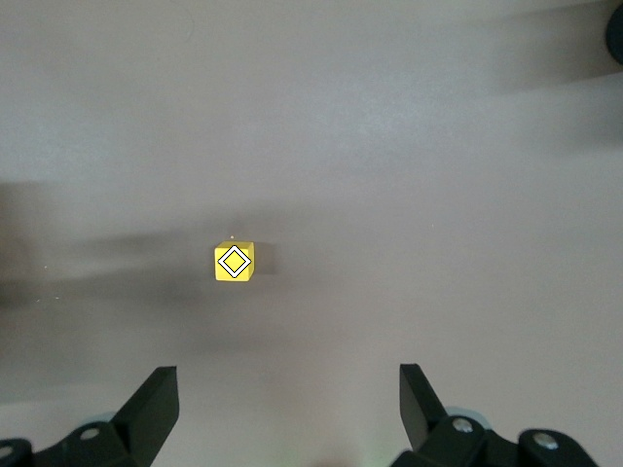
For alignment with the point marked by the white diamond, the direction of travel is left.
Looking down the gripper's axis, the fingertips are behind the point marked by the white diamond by 377 mm.
